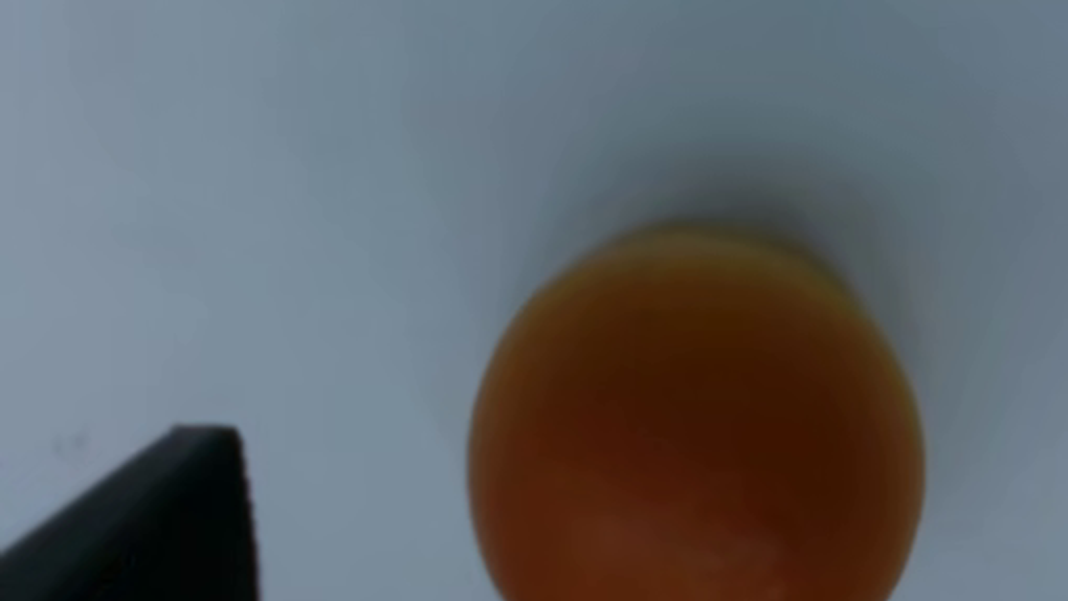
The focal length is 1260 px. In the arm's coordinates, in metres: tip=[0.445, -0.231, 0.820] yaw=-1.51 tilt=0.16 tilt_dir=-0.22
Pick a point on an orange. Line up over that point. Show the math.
Orange: at (696, 432)
Spot straight below the gripper: (675, 243)
Error right in the image ≈ 0.001 m
Error up in the image ≈ -0.017 m
Image right, in the arm's axes = (cos(yaw), sin(yaw)) = (cos(-1.51), sin(-1.51)) = (0.061, -0.998)
Image up, in the arm's axes = (-sin(yaw), cos(yaw)) = (0.998, 0.061)
Move = error right * image right + error up * image up = 0.001 * (0.061, -0.998) + (-0.017) * (0.998, 0.061) = (-0.017, -0.002) m
New position = tip + move = (0.445, -0.231) + (-0.017, -0.002) = (0.428, -0.233) m
Length of the move = sqrt((-0.017)^2 + (-0.002)^2) = 0.017 m
Lined up to begin with (within 0.02 m)? 0.017 < 0.02, so yes
